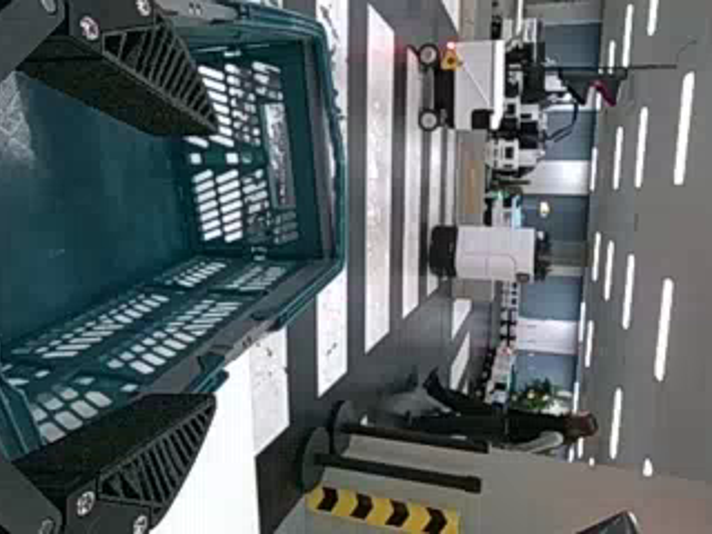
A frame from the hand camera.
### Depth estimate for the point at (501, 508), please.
7.9 feet

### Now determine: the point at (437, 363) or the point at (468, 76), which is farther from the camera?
the point at (437, 363)

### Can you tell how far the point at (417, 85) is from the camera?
13.5 feet

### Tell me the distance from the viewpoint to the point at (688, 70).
17.2 feet

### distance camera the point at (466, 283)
21.7 feet

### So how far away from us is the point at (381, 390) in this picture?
12.2 feet

